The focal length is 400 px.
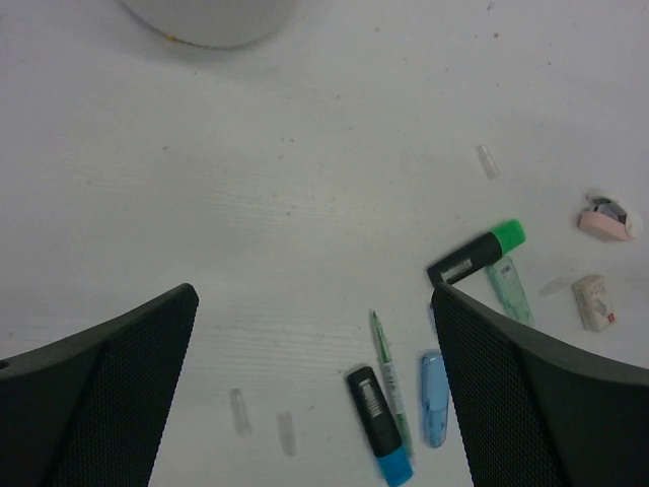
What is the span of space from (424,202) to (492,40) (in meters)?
0.178

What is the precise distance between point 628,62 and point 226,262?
0.493m

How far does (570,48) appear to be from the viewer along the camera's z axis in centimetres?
41.5

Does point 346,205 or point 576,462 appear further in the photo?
point 346,205

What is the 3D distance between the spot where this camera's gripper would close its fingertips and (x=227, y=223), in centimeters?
17.3

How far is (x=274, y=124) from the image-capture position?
311mm

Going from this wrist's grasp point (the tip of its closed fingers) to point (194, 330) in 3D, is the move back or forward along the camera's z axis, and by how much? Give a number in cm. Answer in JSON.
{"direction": "forward", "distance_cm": 14.5}

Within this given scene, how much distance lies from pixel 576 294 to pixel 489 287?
0.116 meters

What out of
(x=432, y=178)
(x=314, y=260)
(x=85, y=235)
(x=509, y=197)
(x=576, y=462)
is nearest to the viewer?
(x=576, y=462)

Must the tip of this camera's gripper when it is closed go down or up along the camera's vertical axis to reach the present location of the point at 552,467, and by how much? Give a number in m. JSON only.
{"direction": "down", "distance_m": 0.017}

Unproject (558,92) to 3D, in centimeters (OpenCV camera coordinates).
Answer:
(23.8, -16.1, 41.0)

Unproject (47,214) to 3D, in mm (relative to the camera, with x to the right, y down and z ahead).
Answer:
(-189, -21, 261)

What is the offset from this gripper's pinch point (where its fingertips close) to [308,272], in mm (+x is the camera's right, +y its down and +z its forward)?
(-10, -3, 174)

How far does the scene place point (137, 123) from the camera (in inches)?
10.95

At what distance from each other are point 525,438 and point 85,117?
12.10 inches

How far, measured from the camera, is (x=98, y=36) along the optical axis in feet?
0.883

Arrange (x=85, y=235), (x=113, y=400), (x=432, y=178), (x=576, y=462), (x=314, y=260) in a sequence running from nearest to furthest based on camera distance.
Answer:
(x=576, y=462), (x=113, y=400), (x=85, y=235), (x=314, y=260), (x=432, y=178)

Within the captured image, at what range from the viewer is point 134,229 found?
27.9 cm

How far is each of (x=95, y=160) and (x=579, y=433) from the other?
11.92 inches

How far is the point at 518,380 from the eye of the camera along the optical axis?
8.4 centimetres

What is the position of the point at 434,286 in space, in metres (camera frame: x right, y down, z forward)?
(0.094, 0.036, 0.359)

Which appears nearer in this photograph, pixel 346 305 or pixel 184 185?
pixel 184 185

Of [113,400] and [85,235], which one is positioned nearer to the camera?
[113,400]

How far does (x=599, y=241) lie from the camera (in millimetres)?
434

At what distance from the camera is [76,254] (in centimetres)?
26.7

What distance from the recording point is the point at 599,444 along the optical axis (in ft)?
0.200

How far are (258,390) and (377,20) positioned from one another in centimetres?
32.5
